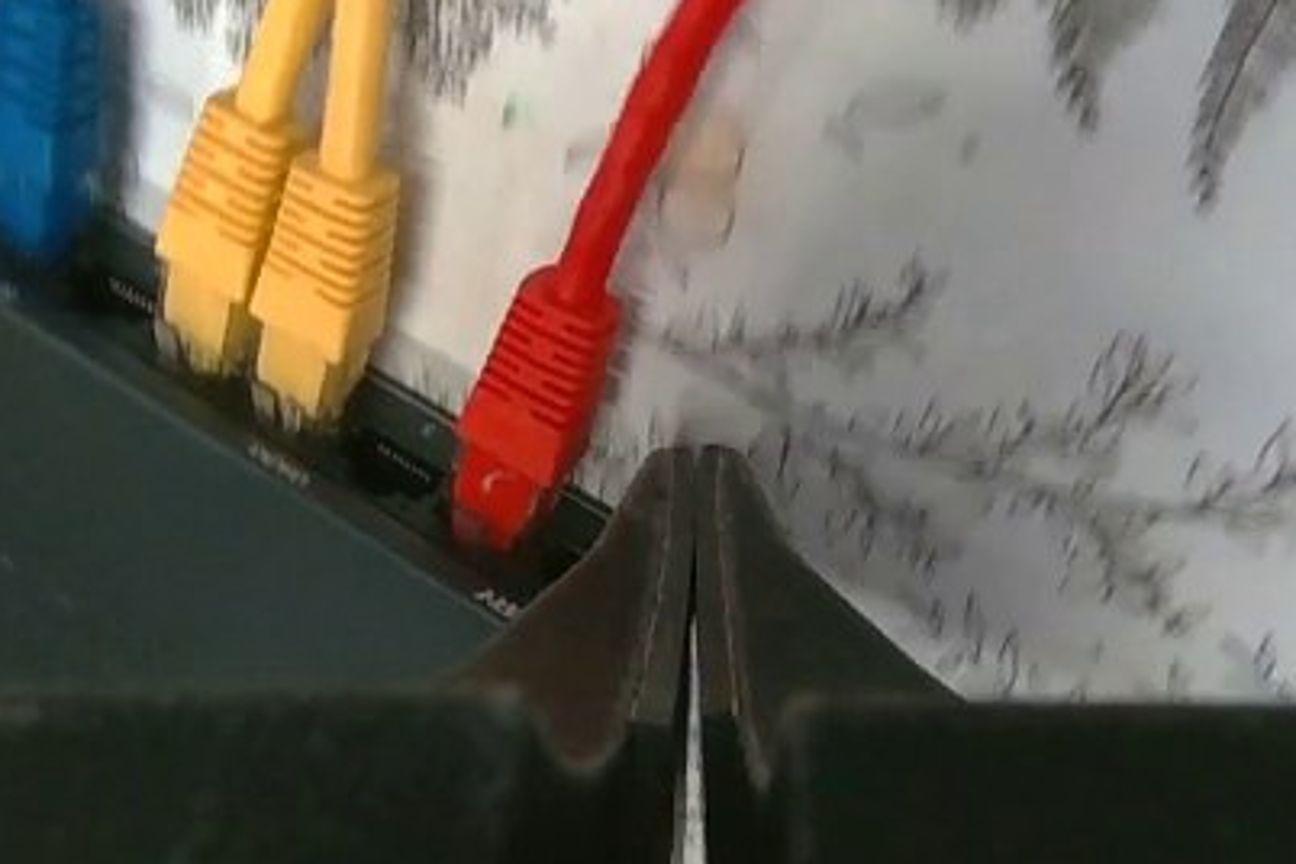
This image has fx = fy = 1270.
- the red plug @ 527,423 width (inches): 0.6
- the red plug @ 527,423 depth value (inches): 5.6
